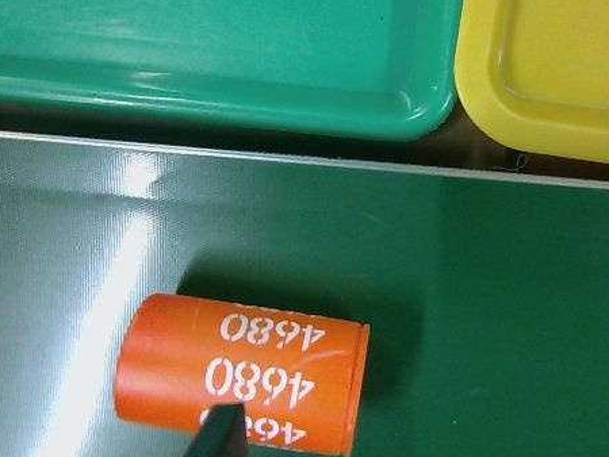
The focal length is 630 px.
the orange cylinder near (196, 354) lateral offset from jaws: left: 8 cm
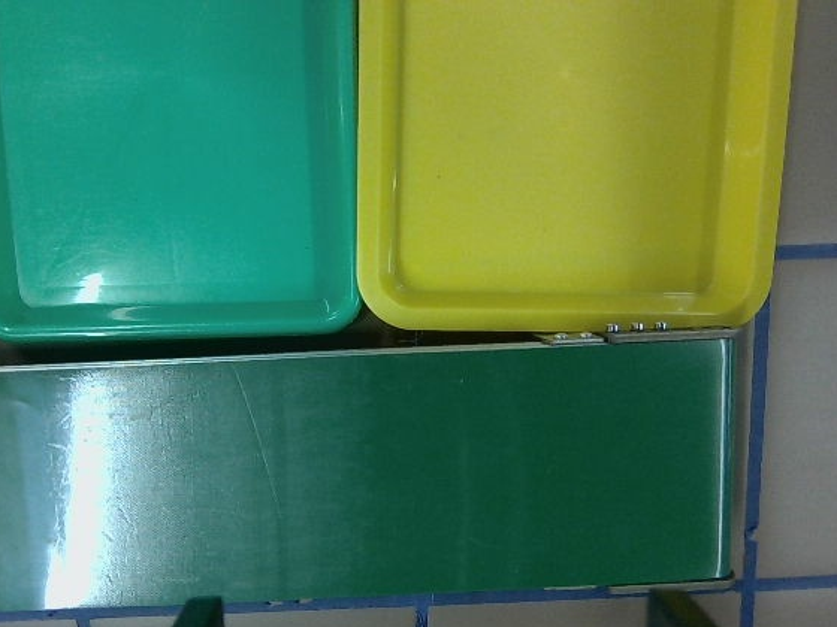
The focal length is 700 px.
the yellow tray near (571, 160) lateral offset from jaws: right: 11 cm
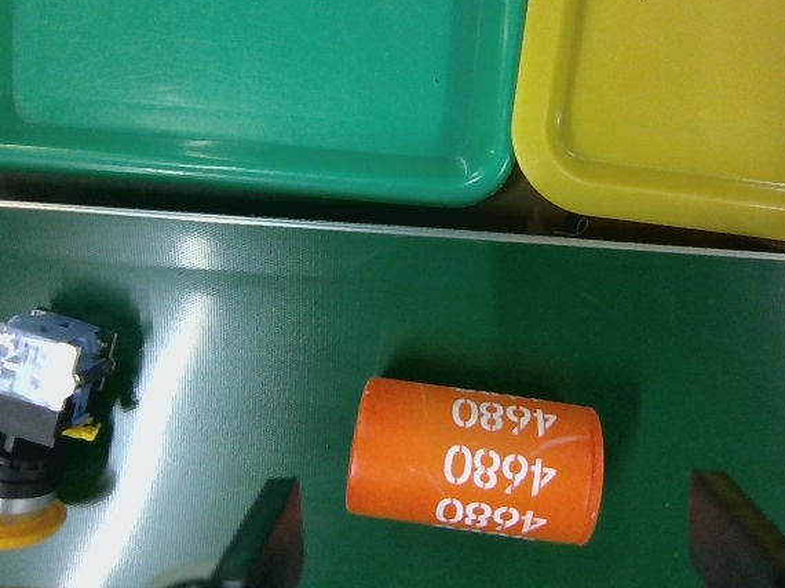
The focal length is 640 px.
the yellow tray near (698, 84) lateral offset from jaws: right: 10 cm
